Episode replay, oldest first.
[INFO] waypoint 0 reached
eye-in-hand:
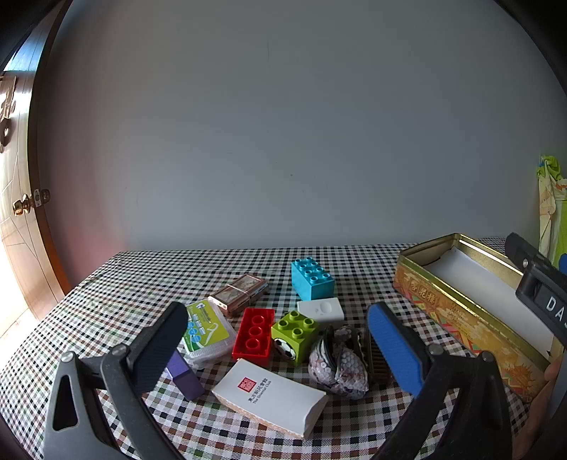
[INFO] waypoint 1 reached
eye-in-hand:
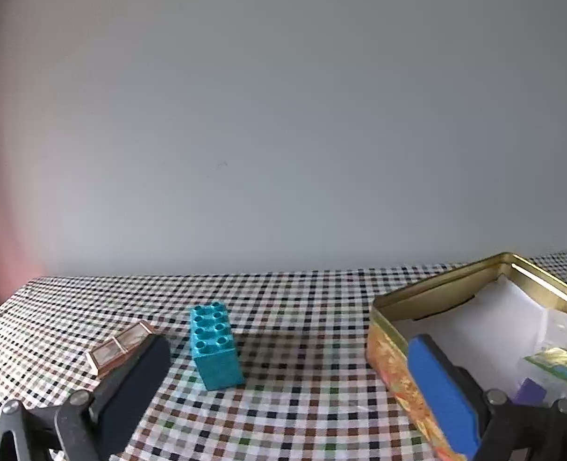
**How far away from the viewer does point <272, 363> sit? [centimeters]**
21.8 centimeters

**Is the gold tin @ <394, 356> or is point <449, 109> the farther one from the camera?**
point <449, 109>

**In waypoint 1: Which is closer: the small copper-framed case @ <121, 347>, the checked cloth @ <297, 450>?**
the checked cloth

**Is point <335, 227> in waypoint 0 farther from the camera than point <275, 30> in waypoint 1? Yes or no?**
yes

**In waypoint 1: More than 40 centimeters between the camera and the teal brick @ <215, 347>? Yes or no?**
no

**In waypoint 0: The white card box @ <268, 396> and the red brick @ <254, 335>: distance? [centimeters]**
7.6 centimeters

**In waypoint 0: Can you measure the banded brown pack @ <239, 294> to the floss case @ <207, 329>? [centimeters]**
7.7 centimeters

